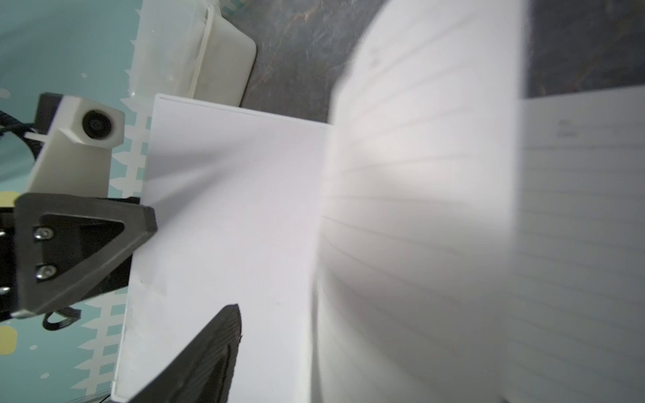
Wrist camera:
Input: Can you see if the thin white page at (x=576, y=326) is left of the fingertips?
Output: No
